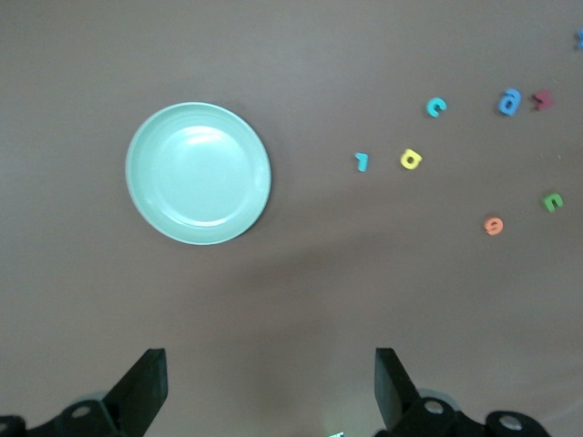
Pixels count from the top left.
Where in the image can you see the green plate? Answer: x=198, y=173
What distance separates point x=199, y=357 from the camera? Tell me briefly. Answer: Point x=199, y=357 appears at a camera distance of 58.3 cm.
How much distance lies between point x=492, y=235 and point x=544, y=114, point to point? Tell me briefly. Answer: As the crow flies, point x=492, y=235 to point x=544, y=114 is 18.9 cm.
